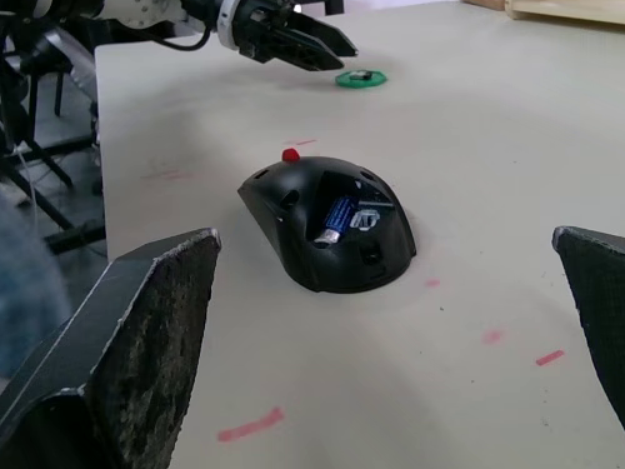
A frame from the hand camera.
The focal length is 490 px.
[request] Depth estimate for the surface at <483, 337>, please.
Options: 450 millimeters | 281 millimeters | 176 millimeters | 720 millimeters
[reply] 176 millimeters
[request] Depth estimate for the surface at <306, 243>, please.
Options: 208 millimeters | 402 millimeters
[reply] 208 millimeters
[request] Is the surface at <306, 418> nearer the camera than the surface at <178, 119>, or is it the reverse?
Options: the surface at <306, 418> | the surface at <178, 119>
[reply] the surface at <306, 418>
[request] Tell me how far into the scene the surface at <450, 299> sits, measured from the camera.
Options: 285 millimeters | 195 millimeters | 133 millimeters
[reply] 195 millimeters
